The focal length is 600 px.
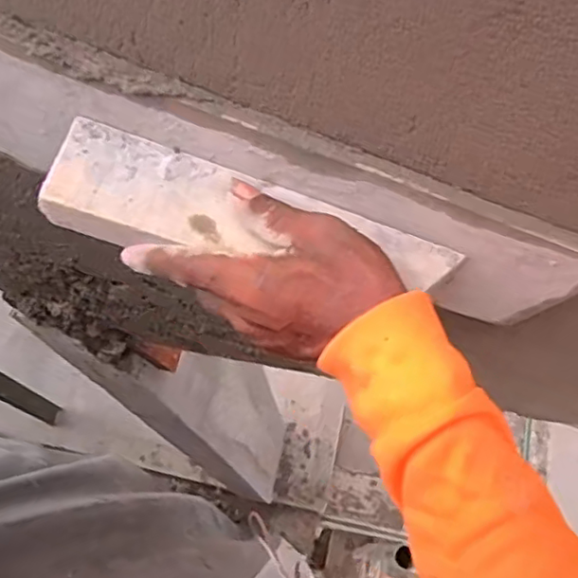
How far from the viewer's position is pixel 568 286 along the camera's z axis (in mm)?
398

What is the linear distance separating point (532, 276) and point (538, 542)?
0.176 meters

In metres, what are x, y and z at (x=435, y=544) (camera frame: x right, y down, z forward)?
(0.074, 0.127, 0.305)

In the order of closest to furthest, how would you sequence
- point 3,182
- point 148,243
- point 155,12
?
point 155,12 → point 148,243 → point 3,182

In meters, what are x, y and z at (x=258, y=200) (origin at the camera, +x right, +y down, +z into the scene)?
(-0.018, -0.052, 0.349)

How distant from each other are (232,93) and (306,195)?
0.268ft

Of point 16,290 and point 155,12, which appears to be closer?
point 155,12

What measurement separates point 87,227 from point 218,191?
0.259ft

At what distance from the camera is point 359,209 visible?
0.377 metres

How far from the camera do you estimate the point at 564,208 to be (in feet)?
1.123

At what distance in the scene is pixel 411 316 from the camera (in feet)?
1.021

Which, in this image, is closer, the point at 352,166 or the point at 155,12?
the point at 155,12

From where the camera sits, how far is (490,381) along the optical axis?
65.9 centimetres

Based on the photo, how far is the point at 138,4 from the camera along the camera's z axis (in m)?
0.283

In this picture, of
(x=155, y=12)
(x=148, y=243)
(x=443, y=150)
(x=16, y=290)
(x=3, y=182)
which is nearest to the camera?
(x=155, y=12)

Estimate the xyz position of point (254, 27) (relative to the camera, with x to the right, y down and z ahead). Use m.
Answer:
(-0.016, -0.122, 0.277)

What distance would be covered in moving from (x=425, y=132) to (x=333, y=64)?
2.50 inches

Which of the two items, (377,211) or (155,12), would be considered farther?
(377,211)

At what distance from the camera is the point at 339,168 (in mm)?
340

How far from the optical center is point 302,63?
0.290 meters

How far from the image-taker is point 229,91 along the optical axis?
322 mm

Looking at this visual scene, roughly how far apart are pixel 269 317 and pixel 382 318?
0.061m

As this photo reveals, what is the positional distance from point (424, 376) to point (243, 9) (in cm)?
19.5
